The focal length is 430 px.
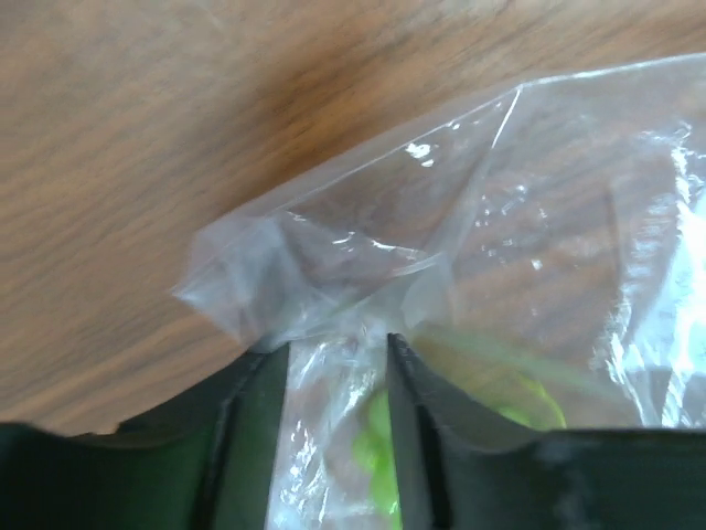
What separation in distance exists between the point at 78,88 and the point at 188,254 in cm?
5.4

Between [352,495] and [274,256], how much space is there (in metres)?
0.133

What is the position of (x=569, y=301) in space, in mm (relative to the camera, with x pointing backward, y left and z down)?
(-159, -78, 12)

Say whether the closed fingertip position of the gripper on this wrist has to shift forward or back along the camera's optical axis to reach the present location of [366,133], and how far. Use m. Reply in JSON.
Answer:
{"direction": "back", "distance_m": 0.028}

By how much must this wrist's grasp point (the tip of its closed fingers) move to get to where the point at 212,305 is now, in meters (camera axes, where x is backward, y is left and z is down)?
(-0.002, 0.044, -0.012)

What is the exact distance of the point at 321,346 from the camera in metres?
0.161

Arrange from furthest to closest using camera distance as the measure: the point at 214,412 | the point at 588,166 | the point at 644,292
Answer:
the point at 644,292
the point at 588,166
the point at 214,412

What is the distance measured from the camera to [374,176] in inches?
4.98

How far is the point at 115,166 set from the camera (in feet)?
0.400

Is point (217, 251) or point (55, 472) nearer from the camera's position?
point (55, 472)

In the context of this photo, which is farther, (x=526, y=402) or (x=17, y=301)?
(x=526, y=402)

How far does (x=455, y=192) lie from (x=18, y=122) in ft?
0.402

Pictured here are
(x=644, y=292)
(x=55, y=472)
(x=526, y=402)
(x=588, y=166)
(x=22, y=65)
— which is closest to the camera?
(x=55, y=472)

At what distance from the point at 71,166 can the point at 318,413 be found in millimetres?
125

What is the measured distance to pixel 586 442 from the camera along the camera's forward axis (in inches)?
1.31

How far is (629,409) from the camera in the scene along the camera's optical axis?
0.660 feet

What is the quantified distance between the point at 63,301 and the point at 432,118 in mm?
137

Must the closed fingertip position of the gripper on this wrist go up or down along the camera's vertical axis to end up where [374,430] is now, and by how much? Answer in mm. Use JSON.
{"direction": "down", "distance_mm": 43}

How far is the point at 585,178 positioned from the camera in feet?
0.433

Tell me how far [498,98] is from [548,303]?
0.258 ft

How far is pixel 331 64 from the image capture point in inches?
4.35

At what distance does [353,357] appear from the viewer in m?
0.164

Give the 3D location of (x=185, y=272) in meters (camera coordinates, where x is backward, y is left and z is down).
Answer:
(-0.143, 0.058, 0.001)

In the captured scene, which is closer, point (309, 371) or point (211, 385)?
point (211, 385)

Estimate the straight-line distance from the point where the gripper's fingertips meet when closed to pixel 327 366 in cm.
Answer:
2.3

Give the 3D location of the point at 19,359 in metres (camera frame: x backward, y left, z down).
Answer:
(-0.161, 0.129, 0.034)

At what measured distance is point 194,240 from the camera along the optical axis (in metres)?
0.137
